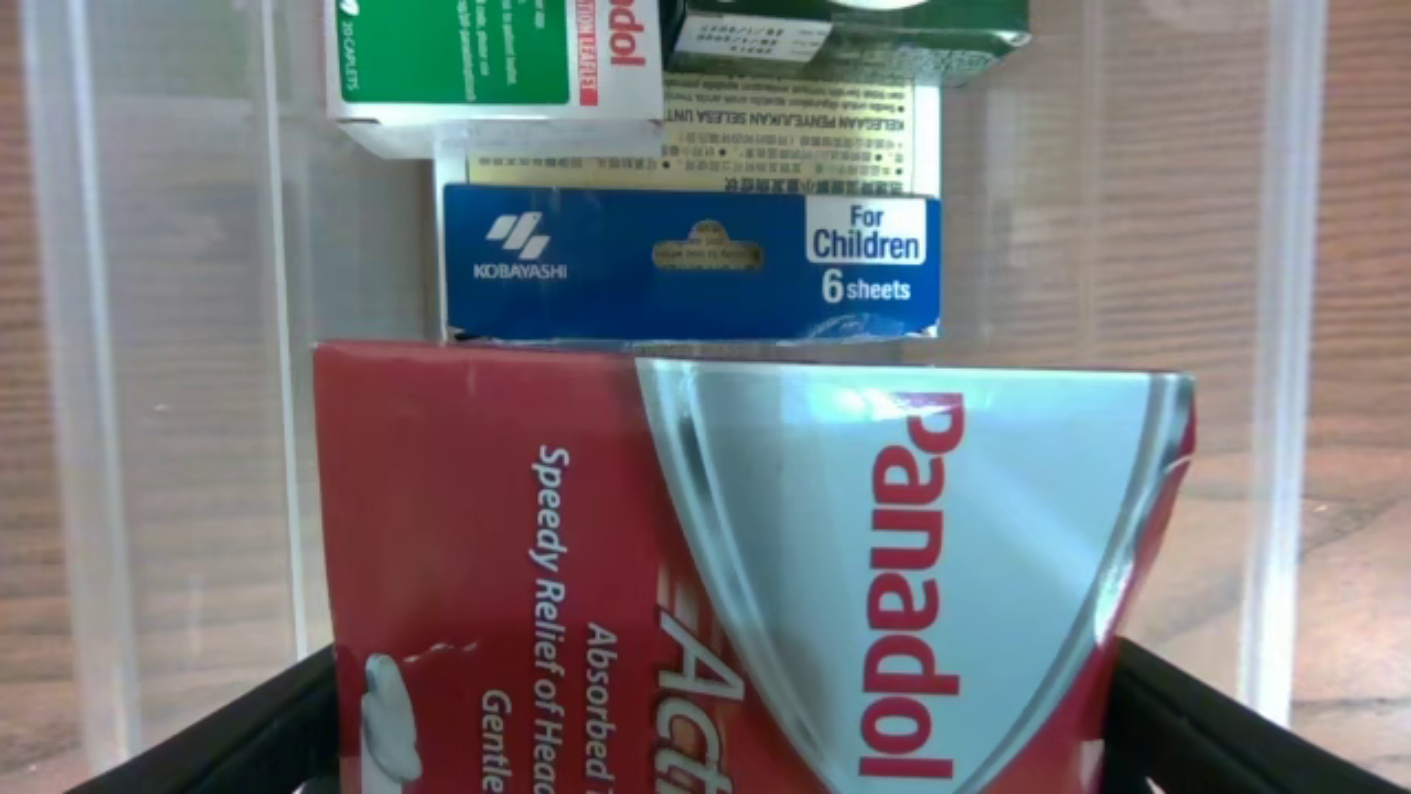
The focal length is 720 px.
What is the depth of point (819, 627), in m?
0.07
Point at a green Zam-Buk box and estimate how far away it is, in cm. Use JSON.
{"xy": [845, 40], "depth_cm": 12.6}
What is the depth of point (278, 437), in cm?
16.0
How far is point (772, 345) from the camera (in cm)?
14.5
